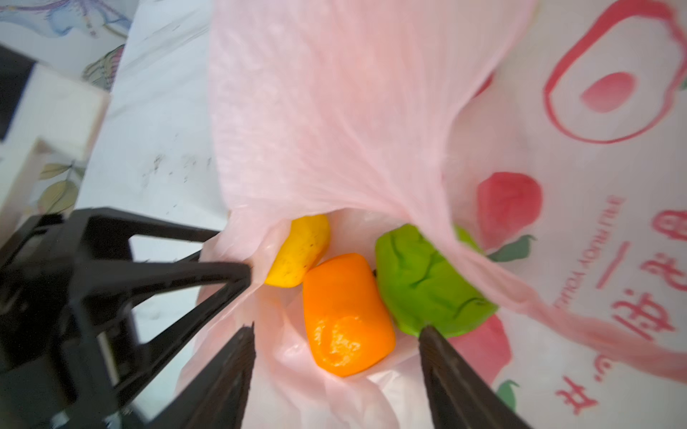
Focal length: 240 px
Does the TCP fall short of the yellow fruit seen at column 304, row 247 after 4 cm along its heading? Return a boolean.
Answer:
True
Are the gripper fingertips closer than 10 cm to the green fruit seen at column 428, row 295? Return a boolean.
Answer:
True
How far does the dented orange fruit seen at column 351, row 337 sit to either side of the jaws?
Answer:
0.8 cm right.
Which direction, left or right, aligns the end effector with the yellow fruit seen at column 304, row 247?
Answer:
Left.
how far forward must the claw go to be level with the dented orange fruit seen at column 351, row 337
Answer:
3.0 cm.
